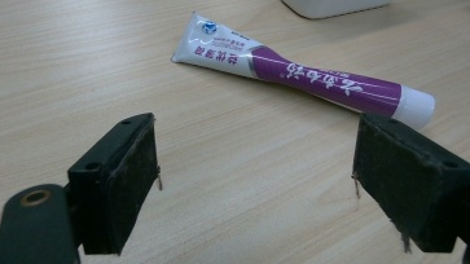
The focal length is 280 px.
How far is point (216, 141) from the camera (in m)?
0.18
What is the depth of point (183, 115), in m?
0.20
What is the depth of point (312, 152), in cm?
18.5
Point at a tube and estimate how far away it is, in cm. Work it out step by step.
Pixel: (303, 77)
Edges: (183, 37), (434, 106)
Size in pixels = sqrt((434 - 183)**2 + (106 - 37)**2) = 260 px
Actual size ~ 19.0 cm
Depth = focal length * actual size / size in pixels = 280 * 19.0 / 260 = 20.5 cm
